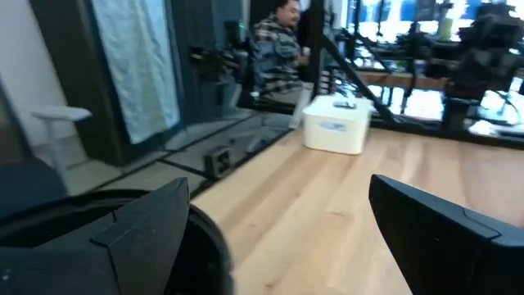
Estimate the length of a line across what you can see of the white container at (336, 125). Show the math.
True size ≈ 13.3 cm
Edge pixels: (304, 121), (369, 127)
Size in the image = √((369 − 304)² + (127 − 121)²) = 65 px
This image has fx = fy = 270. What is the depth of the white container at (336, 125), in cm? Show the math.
Depth = focal length × true size / size in the image = 270 × 13.3 / 65 = 55.2 cm
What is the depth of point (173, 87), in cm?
262.8
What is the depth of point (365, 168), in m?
0.514
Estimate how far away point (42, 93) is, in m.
1.868
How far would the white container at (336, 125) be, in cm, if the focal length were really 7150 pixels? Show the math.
Depth = focal length × true size / size in the image = 7150 × 13.3 / 65 = 1463.0 cm
